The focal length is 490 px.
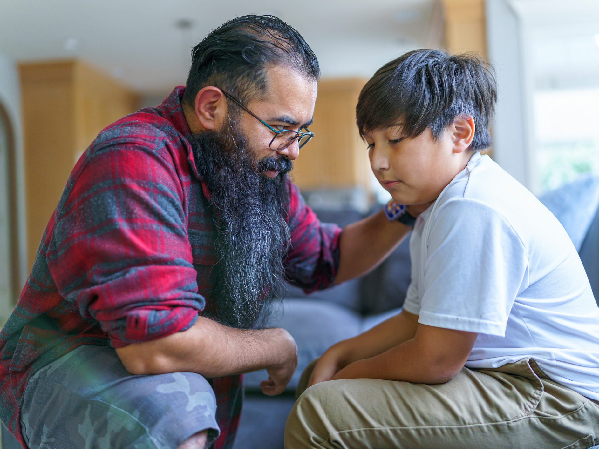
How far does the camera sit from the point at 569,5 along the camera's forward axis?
14.0 feet

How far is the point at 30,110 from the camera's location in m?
6.06

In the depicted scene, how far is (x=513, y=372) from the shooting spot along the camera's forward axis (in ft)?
2.96

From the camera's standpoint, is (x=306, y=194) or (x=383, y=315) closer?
(x=383, y=315)

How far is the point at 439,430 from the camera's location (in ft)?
2.79

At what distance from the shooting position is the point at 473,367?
947 mm

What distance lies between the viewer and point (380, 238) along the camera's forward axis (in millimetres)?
1361

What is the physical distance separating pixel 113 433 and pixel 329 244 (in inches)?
30.3

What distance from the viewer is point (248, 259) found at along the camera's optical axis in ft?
3.52

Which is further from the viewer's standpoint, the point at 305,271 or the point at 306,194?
the point at 306,194

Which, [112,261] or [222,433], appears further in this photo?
[222,433]

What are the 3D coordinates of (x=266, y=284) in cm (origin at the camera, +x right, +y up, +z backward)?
(-8, -14, -116)

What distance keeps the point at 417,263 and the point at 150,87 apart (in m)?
7.23

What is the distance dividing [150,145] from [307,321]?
1.33m

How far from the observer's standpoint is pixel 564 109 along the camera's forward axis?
6663 millimetres

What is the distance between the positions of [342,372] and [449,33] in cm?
437

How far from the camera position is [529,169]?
4.42 m

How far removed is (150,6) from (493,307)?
15.3ft

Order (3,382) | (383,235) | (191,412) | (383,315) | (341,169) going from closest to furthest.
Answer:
(191,412) → (3,382) → (383,235) → (383,315) → (341,169)

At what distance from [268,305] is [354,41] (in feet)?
17.2

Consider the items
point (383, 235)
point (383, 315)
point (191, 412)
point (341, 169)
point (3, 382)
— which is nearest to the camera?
point (191, 412)

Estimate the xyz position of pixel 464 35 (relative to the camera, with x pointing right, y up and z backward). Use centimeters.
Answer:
(155, 179, -467)

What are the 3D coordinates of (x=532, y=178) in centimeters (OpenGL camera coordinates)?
(209, 41, -444)
